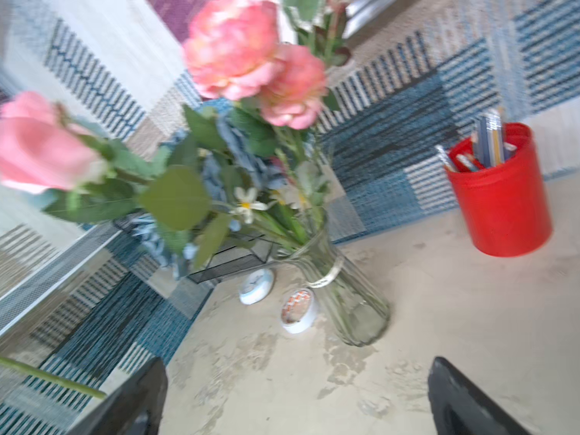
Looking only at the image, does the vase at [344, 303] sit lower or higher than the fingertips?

In the image, the vase at [344, 303] appears higher than the fingertips.

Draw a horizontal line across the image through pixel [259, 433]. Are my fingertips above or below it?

In the image, the fingertips are above pixel [259, 433].

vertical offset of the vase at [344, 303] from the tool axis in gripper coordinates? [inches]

For the arm to point straight at the vase at [344, 303], its up/down shift in the tool frame is 7.1 in down.

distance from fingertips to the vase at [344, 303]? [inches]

The fingertips are 12.0 in from the vase at [344, 303].

